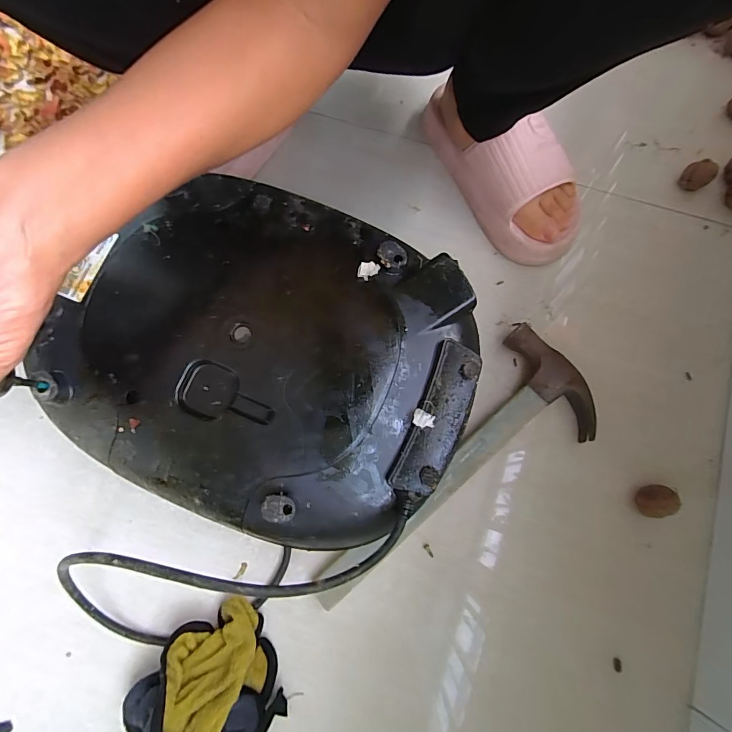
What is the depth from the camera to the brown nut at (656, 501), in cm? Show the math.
Opposite edges: (632, 501), (681, 501)
Physical size across the view ≈ 4.4 cm
Size in pixels = 681 - 632 = 49 px
Focal length ≈ 400 px
Depth = focal length * physical size / size in pixels = 400 * 4.4 / 49 = 35.9 cm
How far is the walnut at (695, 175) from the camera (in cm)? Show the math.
Opposite edges: (678, 186), (717, 163)
Physical size across the view ≈ 5.5 cm
Size in pixels = sqrt((717 - 678)^2 + (186 - 163)^2) = 45 px
Depth = focal length * physical size / size in pixels = 400 * 5.5 / 45 = 48.9 cm
